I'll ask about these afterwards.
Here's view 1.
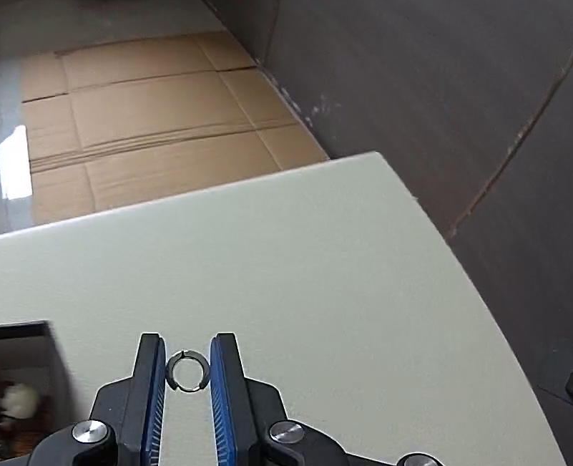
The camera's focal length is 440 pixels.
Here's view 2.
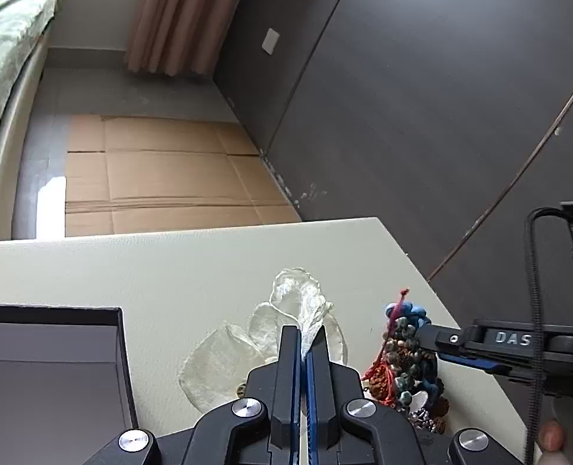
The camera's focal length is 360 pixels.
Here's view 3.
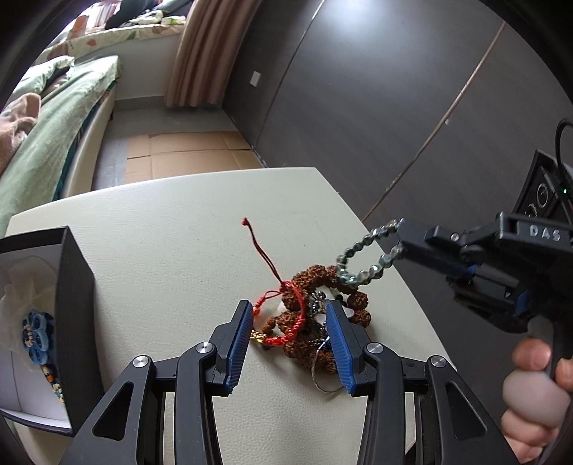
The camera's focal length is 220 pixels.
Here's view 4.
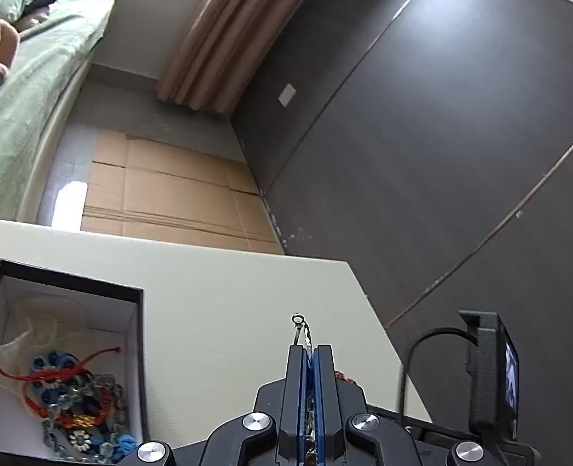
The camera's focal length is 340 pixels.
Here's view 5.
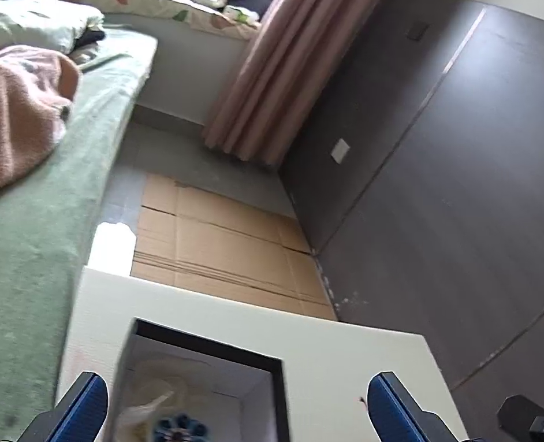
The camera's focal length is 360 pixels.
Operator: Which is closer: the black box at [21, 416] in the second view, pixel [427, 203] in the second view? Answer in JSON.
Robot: {"estimate": "black box at [21, 416] in the second view"}
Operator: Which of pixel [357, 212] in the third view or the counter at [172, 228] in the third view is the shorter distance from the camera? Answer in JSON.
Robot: {"estimate": "counter at [172, 228] in the third view"}
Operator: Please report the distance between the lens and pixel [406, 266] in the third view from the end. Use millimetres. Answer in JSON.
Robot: {"estimate_mm": 569}
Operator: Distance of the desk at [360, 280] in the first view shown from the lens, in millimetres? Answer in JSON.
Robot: {"estimate_mm": 312}
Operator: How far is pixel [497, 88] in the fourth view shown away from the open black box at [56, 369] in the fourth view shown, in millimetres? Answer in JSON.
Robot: {"estimate_mm": 892}
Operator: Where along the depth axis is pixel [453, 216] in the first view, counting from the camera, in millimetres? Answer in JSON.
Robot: {"estimate_mm": 765}
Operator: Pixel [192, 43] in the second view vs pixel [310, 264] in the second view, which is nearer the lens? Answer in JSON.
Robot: {"estimate": "pixel [310, 264] in the second view"}
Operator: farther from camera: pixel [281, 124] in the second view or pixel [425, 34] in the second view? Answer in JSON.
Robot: {"estimate": "pixel [281, 124] in the second view"}
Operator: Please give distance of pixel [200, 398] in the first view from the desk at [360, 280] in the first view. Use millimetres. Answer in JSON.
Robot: {"estimate_mm": 140}
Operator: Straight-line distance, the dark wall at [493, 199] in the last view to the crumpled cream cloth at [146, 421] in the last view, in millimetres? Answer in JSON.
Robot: {"estimate_mm": 872}
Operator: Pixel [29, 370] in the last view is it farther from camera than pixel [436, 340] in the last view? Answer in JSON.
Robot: {"estimate": false}
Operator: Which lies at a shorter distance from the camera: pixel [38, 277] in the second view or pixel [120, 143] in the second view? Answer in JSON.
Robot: {"estimate": "pixel [38, 277] in the second view"}
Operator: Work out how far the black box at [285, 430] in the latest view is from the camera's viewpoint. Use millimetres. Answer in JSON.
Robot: {"estimate_mm": 182}
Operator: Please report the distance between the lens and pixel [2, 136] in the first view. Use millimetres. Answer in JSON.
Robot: {"estimate_mm": 852}
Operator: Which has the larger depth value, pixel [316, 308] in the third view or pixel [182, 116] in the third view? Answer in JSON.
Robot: {"estimate": "pixel [182, 116] in the third view"}
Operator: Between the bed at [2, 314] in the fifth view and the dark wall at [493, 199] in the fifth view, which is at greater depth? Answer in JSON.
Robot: {"estimate": "dark wall"}
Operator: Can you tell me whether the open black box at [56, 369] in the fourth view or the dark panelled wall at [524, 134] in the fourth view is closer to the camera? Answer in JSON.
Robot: {"estimate": "open black box"}
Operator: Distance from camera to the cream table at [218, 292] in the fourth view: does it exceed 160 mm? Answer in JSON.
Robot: {"estimate": true}
